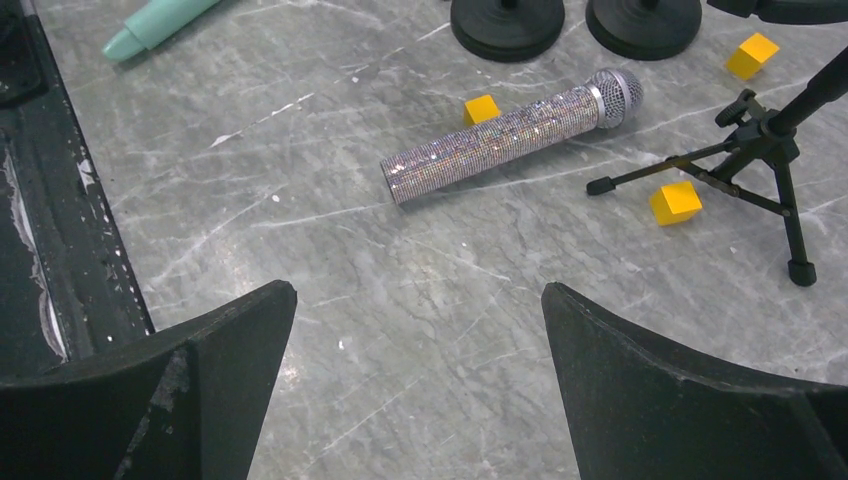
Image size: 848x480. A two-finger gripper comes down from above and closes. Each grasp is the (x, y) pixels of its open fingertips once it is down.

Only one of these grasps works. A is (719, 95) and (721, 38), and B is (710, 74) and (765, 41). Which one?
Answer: B

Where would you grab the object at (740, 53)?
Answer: [[721, 43], [775, 81]]

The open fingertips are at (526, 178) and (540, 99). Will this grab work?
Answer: Yes

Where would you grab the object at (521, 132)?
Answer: [[492, 114], [530, 179]]

